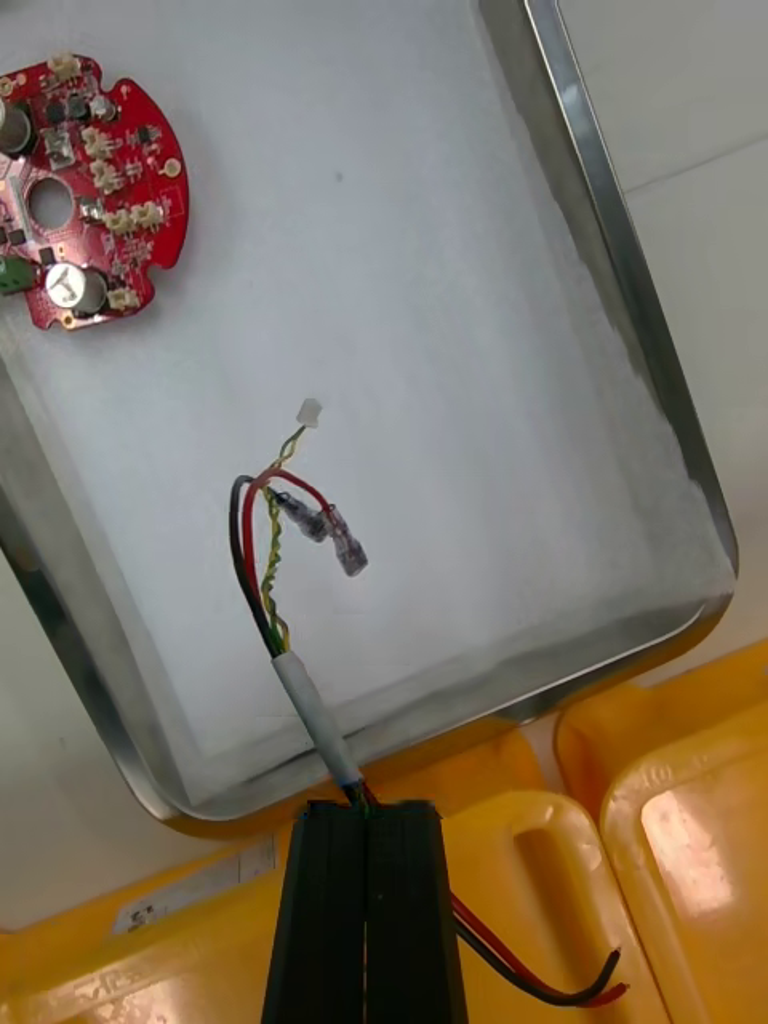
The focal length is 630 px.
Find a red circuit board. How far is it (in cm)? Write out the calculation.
Pixel: (132, 154)
Opposite edges: (94, 61), (94, 324)
Size in pixels = 324 − 61 = 263 px
Actual size ≈ 9.1 cm
Distance = focal length × actual size ÷ size in pixels = 630 × 9.1 ÷ 263 = 21.8 cm
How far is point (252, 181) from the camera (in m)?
0.24
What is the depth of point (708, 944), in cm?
30.3
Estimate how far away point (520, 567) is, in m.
0.27
